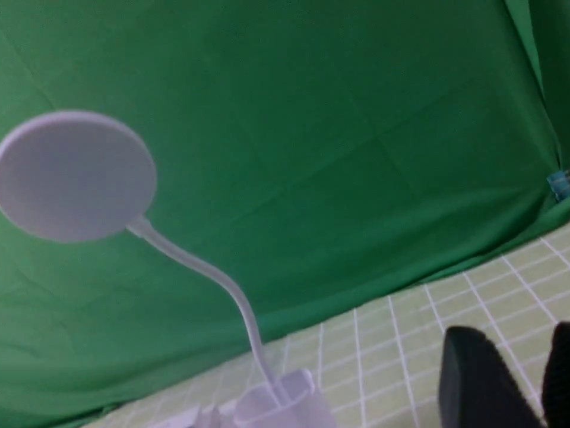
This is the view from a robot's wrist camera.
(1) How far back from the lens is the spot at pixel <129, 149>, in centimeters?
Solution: About 35.4 centimeters.
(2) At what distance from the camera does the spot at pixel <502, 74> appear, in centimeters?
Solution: About 59.4 centimeters.
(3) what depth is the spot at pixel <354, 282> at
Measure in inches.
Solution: About 26.7 inches.
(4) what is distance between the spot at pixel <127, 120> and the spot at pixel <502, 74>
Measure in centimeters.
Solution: About 42.6 centimeters.
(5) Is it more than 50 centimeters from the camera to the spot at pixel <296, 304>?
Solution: Yes.
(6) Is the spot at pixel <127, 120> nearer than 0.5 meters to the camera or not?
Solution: No.
